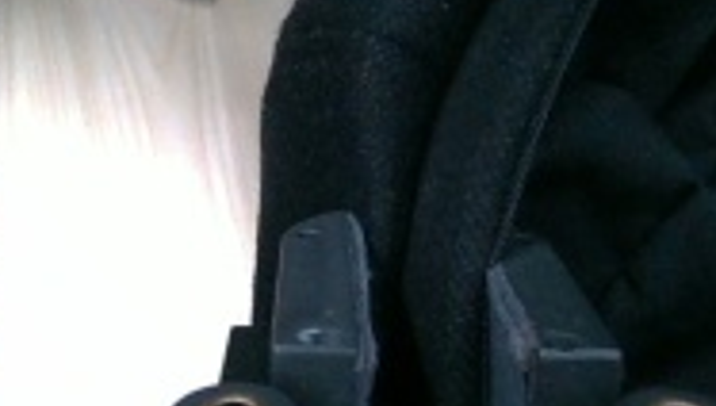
> Find the distance between the point at [446, 59] and the camera. I need it in mm. Just the number.
90
> Given the point at [480, 235] and the point at [51, 270], return the one farther from the camera.
point at [51, 270]
> The point at [44, 285] — depth? I need it in mm. Just the number.
268
